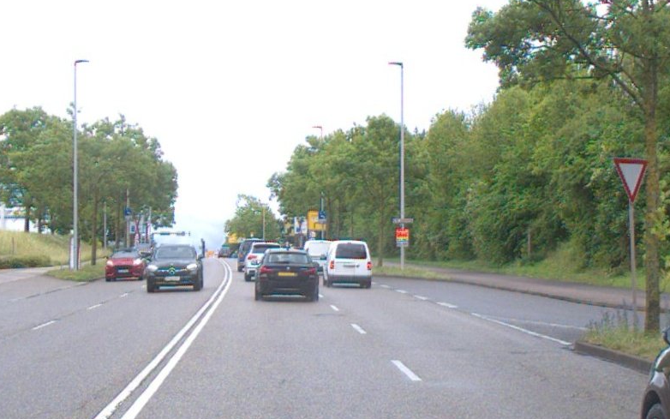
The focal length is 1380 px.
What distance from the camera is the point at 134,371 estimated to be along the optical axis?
17463 mm

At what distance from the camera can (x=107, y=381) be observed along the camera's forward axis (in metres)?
16.4

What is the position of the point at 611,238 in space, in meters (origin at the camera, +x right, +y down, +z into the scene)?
(10.03, 1.01, 50.53)

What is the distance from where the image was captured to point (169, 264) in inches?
1928

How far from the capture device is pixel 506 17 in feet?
71.0

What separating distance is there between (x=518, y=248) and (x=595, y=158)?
19503 mm

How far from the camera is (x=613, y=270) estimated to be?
159 ft

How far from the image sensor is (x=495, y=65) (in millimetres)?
22213

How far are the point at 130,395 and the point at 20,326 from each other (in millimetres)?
14627

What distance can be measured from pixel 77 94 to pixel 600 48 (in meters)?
51.1

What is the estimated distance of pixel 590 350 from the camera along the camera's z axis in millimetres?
22160

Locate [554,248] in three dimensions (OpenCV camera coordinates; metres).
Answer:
(10.13, 1.72, 64.12)

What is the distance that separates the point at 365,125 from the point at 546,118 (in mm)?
17211

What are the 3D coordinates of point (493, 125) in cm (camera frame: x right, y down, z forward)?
(835, -424, 7368)

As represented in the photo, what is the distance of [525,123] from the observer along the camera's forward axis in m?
65.5

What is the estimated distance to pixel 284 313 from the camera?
107 feet

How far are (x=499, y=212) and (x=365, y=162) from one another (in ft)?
27.0

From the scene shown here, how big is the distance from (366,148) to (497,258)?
917cm
